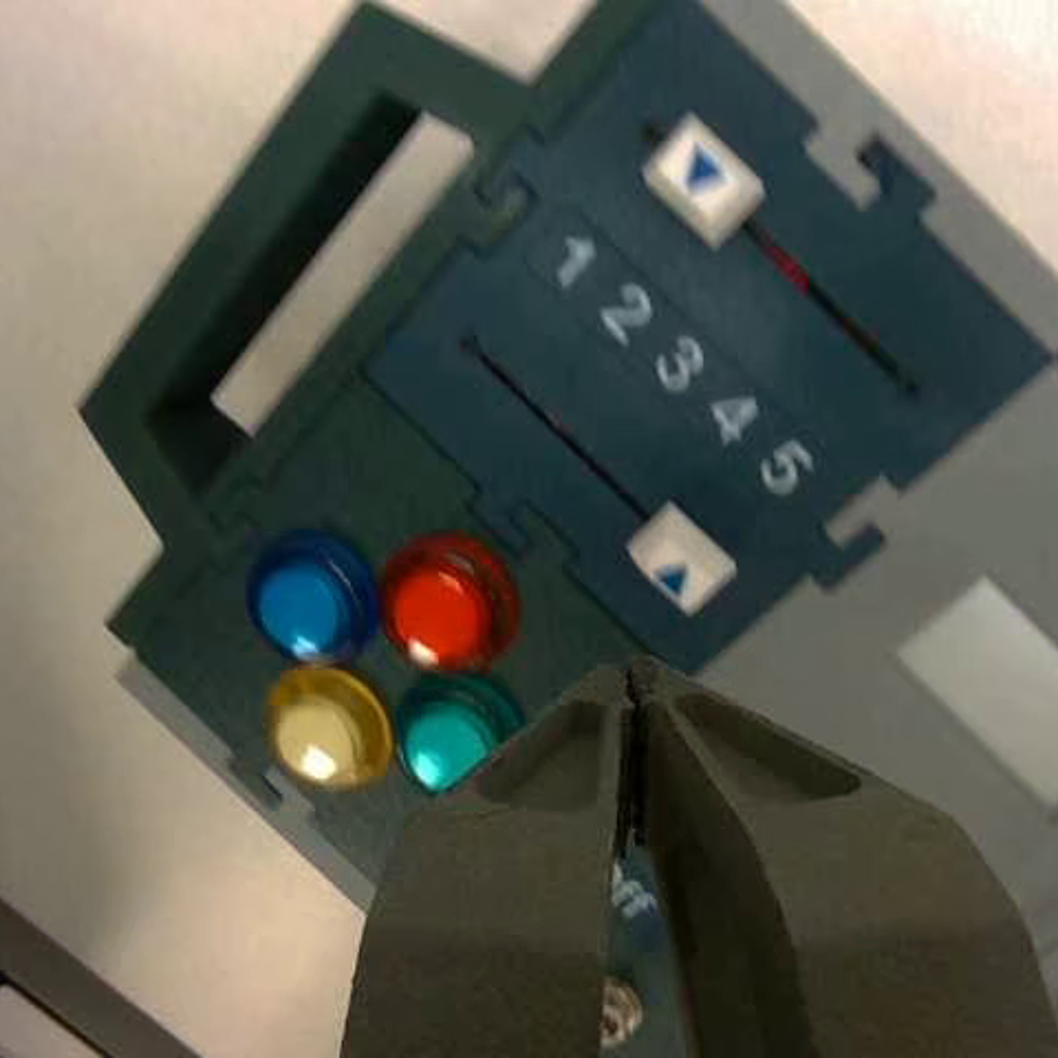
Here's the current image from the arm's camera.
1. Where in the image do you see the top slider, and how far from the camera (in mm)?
column 699, row 181, 165 mm
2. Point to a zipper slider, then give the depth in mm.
I don't see any zipper slider in this image.
